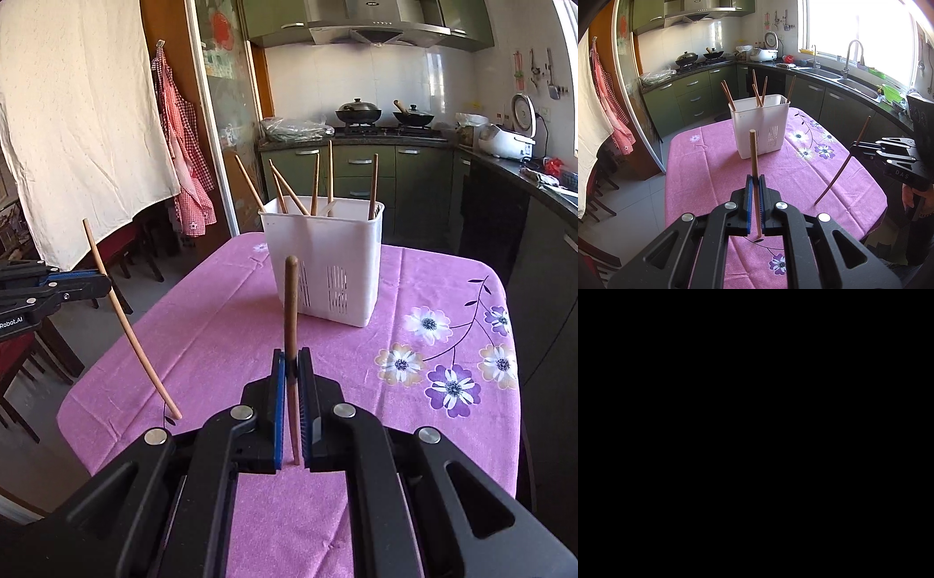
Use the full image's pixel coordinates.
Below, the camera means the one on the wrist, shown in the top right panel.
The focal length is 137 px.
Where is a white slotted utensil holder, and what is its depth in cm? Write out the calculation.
Location: (760, 126)
Edge pixels: (734, 131), (786, 120)
Size in pixels = √((786 - 734)² + (131 - 120)²) = 53 px
Physical size ≈ 13.6 cm
Depth = focal length · physical size / size in pixels = 137 · 13.6 / 53 = 35.2 cm
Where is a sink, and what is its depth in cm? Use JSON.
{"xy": [822, 72], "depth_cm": 112.1}
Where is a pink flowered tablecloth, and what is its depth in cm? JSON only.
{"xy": [711, 169], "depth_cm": 36.9}
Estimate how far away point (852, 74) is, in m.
0.962
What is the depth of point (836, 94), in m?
0.769
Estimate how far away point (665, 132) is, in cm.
154.7
